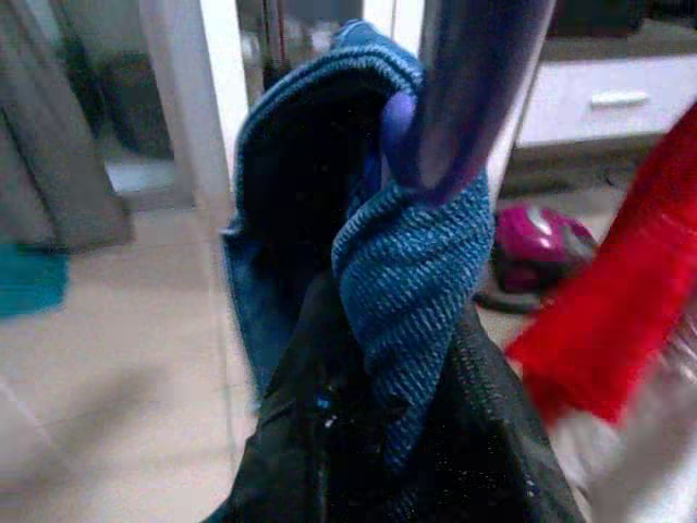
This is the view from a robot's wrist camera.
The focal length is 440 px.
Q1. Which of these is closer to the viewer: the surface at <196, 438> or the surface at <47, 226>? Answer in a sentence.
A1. For the surface at <196, 438> versus the surface at <47, 226>, closer to the camera is the surface at <196, 438>.

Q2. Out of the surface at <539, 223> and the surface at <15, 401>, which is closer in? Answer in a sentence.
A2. Weighing the surface at <539, 223> against the surface at <15, 401> for camera distance, the nearer is the surface at <15, 401>.

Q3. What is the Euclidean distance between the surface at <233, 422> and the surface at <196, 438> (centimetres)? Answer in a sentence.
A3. The actual distance between the surface at <233, 422> and the surface at <196, 438> is close to 7.2 cm.

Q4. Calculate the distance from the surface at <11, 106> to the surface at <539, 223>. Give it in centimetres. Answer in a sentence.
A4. The straight-line distance between the surface at <11, 106> and the surface at <539, 223> is 121.7 cm.

